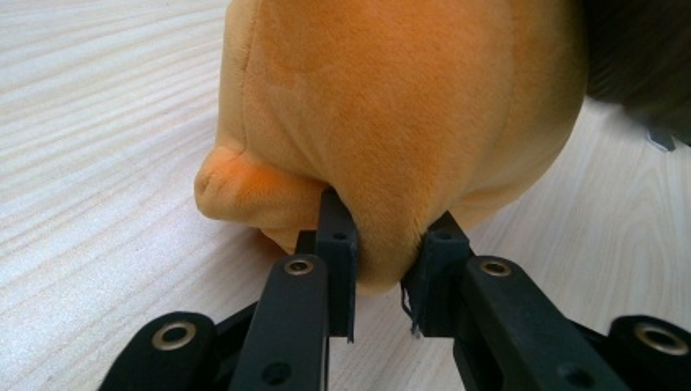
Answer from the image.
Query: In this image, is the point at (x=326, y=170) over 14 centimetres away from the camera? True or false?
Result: False.
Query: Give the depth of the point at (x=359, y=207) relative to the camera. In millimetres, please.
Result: 81 millimetres.
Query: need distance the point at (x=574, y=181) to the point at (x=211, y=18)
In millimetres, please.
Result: 266 millimetres.
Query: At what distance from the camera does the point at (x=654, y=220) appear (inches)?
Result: 9.4 inches.
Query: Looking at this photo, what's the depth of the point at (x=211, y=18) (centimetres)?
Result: 22.9 centimetres.
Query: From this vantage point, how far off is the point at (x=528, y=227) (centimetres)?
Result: 20.0 centimetres.
